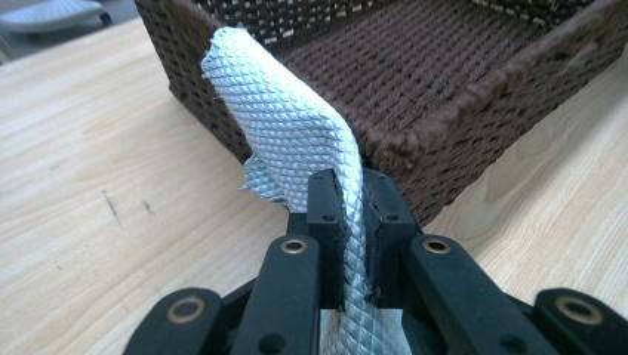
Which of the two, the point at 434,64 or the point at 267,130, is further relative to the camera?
the point at 434,64

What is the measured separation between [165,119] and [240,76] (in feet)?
0.673

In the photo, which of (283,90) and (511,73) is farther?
(511,73)

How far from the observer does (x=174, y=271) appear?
0.205m

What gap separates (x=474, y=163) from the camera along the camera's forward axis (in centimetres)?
20.8

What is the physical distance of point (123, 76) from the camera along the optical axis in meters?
0.342

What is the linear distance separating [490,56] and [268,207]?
0.911 ft

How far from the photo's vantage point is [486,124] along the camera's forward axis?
0.170 meters

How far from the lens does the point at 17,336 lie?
18.3cm

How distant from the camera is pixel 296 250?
0.228 feet

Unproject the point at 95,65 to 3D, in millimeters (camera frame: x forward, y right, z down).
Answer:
(357, -244, -125)

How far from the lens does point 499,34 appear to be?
35.5 cm

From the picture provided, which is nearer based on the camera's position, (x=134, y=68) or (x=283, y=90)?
(x=283, y=90)

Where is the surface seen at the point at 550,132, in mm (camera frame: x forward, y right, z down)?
(277, 207, -39)

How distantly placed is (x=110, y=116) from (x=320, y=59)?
0.213m

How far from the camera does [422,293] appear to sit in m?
0.064

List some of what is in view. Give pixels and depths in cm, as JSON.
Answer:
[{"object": "pale quilted cloth", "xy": [292, 126], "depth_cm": 11.4}]

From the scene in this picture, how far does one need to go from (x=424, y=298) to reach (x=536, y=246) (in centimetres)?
19.5
